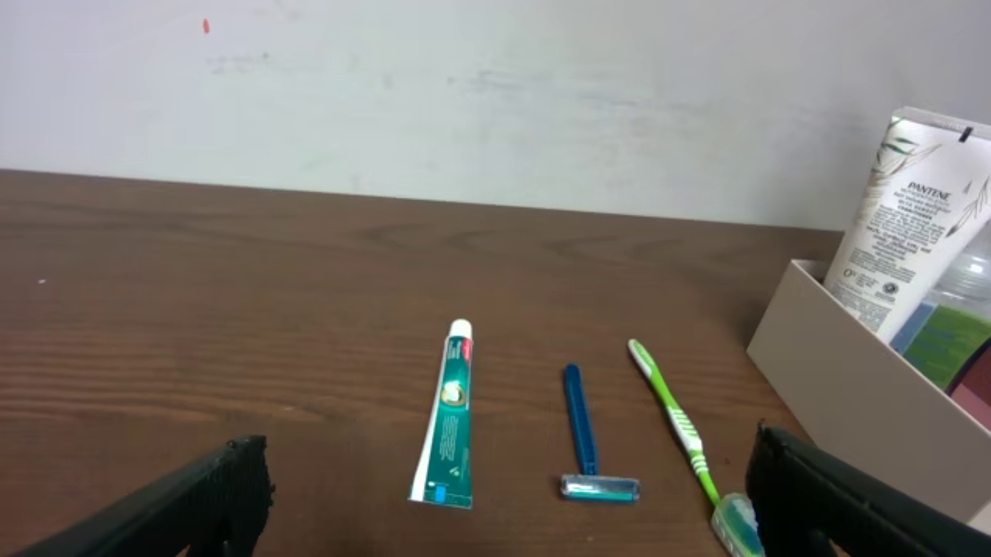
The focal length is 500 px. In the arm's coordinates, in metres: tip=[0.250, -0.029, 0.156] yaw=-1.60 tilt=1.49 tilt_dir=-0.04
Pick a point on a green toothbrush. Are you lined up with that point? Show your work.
Green toothbrush: pixel (734, 520)
Going straight down, the gripper lands: below the image
Gap right in the image ~ 0.149 m
Gap up in the image ~ 0.098 m
Image right, in the arm's axes = (cos(yaw), sin(yaw)) = (cos(-1.60), sin(-1.60)) = (-0.029, -1.000)
Image up, in the arm's axes = (-sin(yaw), cos(yaw)) = (1.000, -0.029)
Move = gap right * image right + gap up * image up = 0.149 * (-0.029, -1.000) + 0.098 * (1.000, -0.029) = (0.094, -0.152) m
New position = tip + move = (0.250, -0.029) + (0.094, -0.152) = (0.344, -0.181) m
Length of the move = sqrt(0.094**2 + (-0.152)**2) = 0.179 m
Lined up (within 0.02 m)? 0.179 >= 0.02, so no
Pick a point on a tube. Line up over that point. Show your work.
Tube: pixel (923, 214)
Going straight down, the gripper lands: below the image
Gap right in the image ~ 0.257 m
Gap up in the image ~ 0.213 m
Image right, in the arm's axes = (cos(yaw), sin(yaw)) = (cos(-1.60), sin(-1.60)) = (-0.029, -1.000)
Image up, in the arm's axes = (-sin(yaw), cos(yaw)) = (1.000, -0.029)
Move = gap right * image right + gap up * image up = 0.257 * (-0.029, -1.000) + 0.213 * (1.000, -0.029) = (0.206, -0.263) m
New position = tip + move = (0.250, -0.029) + (0.206, -0.263) = (0.456, -0.292) m
Length of the move = sqrt(0.206**2 + (-0.263)**2) = 0.334 m
Already lined up (within 0.02 m)? 0.334 >= 0.02, so no
